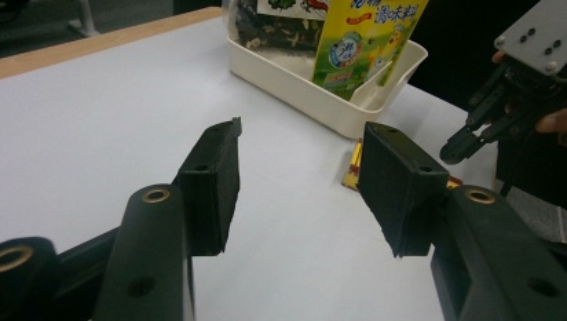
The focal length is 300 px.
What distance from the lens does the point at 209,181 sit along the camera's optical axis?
7.7 cm

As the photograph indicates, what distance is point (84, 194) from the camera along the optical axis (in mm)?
243

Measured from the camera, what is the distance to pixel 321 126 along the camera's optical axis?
0.377m

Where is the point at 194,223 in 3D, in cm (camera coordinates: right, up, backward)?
(-2.4, -1.7, -8.1)

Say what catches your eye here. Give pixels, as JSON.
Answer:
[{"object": "box", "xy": [352, 166]}]

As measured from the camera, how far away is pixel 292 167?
0.317m

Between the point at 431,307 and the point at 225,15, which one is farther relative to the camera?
the point at 225,15

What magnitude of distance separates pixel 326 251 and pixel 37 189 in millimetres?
241

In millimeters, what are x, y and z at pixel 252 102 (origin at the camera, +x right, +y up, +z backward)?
(-39, 74, -382)

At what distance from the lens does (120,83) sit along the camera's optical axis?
354 millimetres

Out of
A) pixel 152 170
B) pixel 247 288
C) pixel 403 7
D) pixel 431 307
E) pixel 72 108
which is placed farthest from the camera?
pixel 403 7

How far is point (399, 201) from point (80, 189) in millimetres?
258

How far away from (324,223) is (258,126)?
142mm

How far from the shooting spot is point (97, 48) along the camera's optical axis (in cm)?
40.2

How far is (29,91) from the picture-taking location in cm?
31.2

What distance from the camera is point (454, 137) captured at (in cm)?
31.9

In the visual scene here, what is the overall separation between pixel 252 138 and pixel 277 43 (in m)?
0.145

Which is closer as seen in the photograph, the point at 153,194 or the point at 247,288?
the point at 153,194
